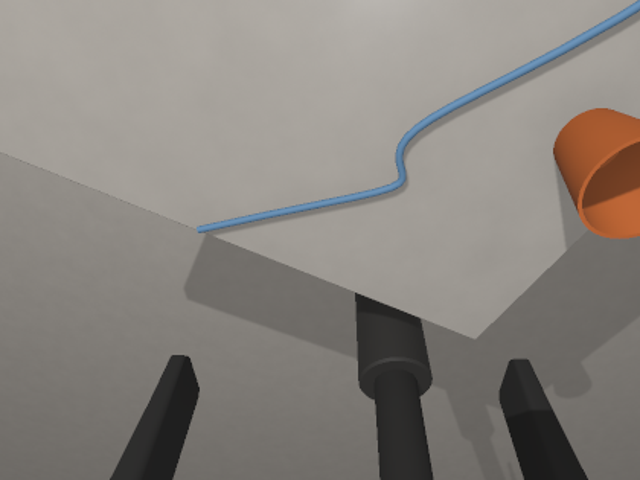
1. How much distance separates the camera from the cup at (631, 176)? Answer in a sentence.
It's 0.36 metres away.
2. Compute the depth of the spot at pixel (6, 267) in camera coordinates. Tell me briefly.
Approximately 1.70 metres.
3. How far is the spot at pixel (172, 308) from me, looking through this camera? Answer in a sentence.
It's 1.79 metres away.
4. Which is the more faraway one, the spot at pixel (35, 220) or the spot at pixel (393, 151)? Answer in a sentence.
I think the spot at pixel (35, 220).
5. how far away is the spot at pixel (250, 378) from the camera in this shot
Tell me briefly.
2.03 metres, roughly.
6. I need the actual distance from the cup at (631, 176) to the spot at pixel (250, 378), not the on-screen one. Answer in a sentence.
I'd say 1.89 metres.
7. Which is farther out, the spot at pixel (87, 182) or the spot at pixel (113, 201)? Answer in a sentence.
The spot at pixel (113, 201) is further away.
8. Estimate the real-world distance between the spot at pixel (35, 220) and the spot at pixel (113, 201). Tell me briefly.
Close to 0.30 metres.
